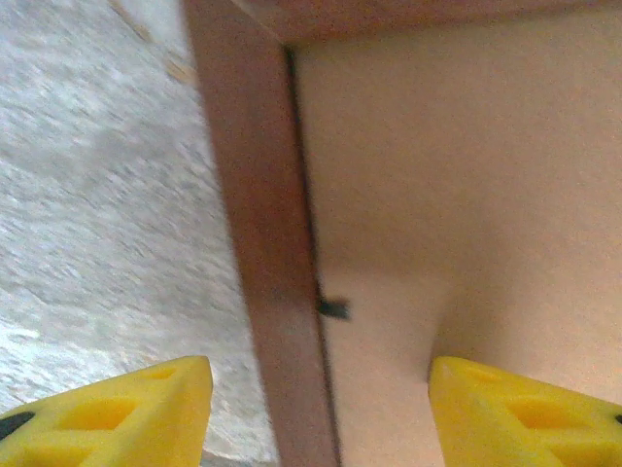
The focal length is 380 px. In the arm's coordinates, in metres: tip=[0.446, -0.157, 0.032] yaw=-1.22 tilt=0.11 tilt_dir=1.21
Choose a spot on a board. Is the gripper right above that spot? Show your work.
Board: at (466, 175)
Going straight down, the gripper lands at: (322, 367)
Gap right in the picture ≈ 0.028 m
Gap up in the picture ≈ 0.050 m
Picture right, in the arm's axes = (cos(yaw), sin(yaw)) = (cos(-1.22), sin(-1.22)) = (0.344, -0.939)
Picture up, in the arm's axes = (-sin(yaw), cos(yaw)) = (0.939, 0.344)
Move = gap right × picture right + gap up × picture up = 0.028 × (0.344, -0.939) + 0.050 × (0.939, 0.344) = (0.057, -0.009) m
Target = tip + move = (0.446, -0.157) + (0.057, -0.009) = (0.503, -0.166) m
Distance to move = √(0.057² + (-0.009)²) = 0.058 m
Lined up (within 0.02 m)? 0.058 ≥ 0.02, so no
